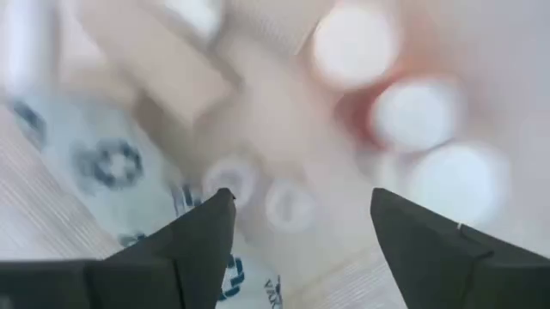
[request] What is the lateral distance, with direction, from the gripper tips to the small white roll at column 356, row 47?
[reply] Right 31 mm
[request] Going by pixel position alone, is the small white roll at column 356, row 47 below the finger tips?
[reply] No
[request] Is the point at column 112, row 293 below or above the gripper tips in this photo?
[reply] Below
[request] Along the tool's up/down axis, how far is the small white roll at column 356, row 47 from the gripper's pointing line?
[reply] Up 57 mm
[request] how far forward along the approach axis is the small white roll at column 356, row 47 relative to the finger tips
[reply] About 60 mm
